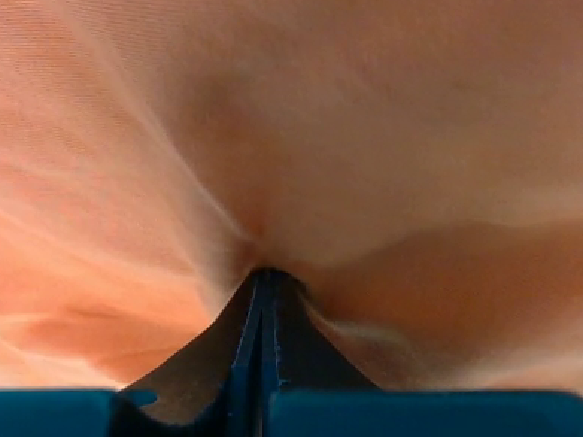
| viewer distance to the surface at (x=269, y=240) (cm) | 13 |
| depth at the surface at (x=149, y=378) (cm) | 8 |
| camera-to-surface at (x=309, y=258) distance (cm) | 13 |
| the surface at (x=445, y=58) observed depth (cm) | 9 |
| straight-line distance the surface at (x=445, y=58) to the surface at (x=143, y=54) (cm) | 5 |
| further back: the surface at (x=67, y=149) or the surface at (x=85, y=43) | surface at (x=67, y=149) |
| the surface at (x=85, y=43)–the surface at (x=269, y=240) distance (cm) | 6 |
